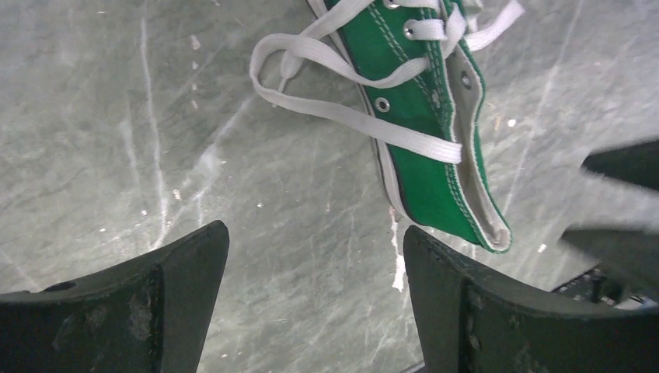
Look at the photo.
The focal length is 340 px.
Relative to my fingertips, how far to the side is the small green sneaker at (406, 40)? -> Right 0.043m
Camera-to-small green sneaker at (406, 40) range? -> Roughly 0.161m
